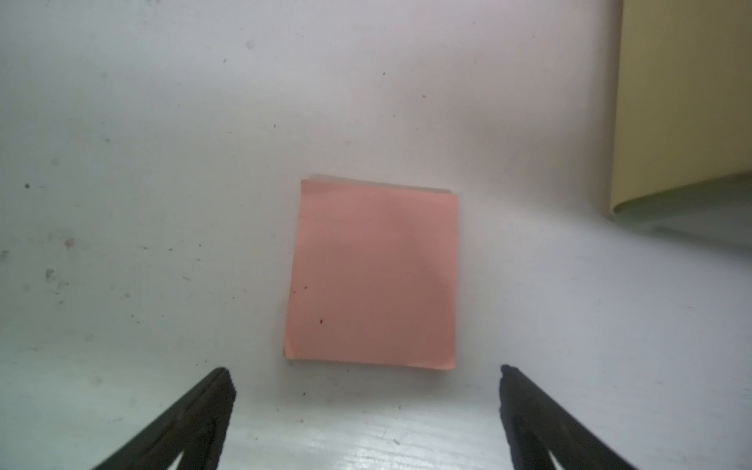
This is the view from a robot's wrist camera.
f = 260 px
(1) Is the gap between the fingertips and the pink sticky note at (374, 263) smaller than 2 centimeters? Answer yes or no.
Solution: no
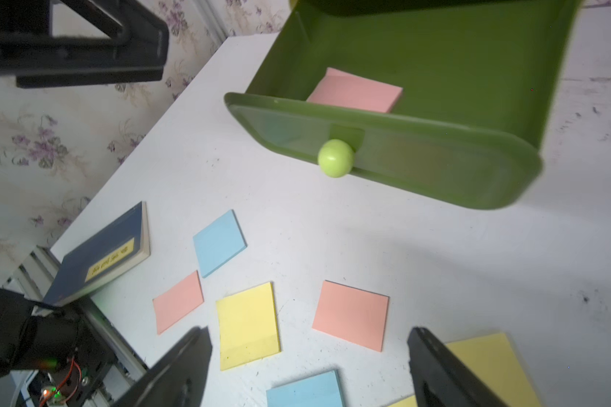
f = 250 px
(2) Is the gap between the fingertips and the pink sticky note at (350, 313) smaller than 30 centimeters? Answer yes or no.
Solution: yes
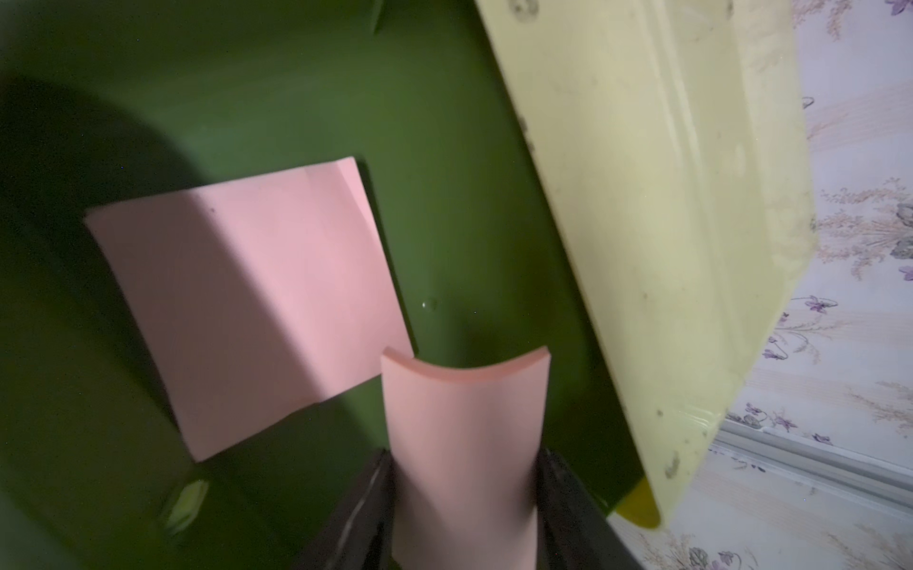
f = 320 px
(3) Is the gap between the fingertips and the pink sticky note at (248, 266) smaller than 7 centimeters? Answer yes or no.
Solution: no
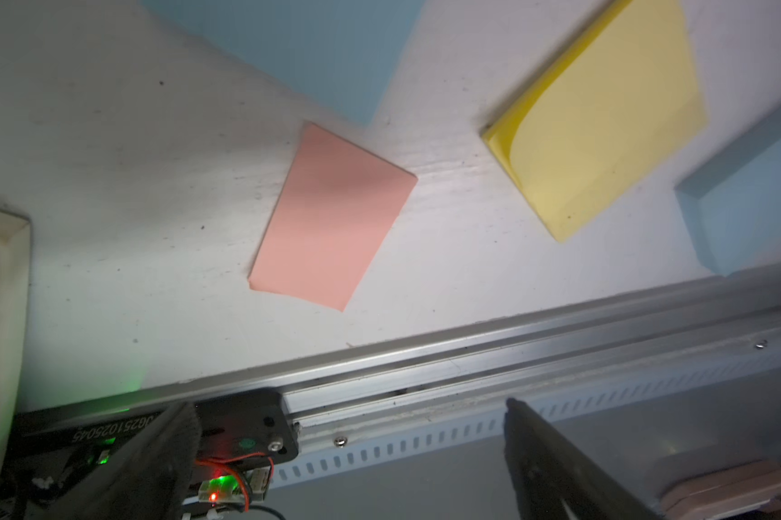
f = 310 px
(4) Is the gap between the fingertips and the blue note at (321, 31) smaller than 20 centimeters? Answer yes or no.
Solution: yes
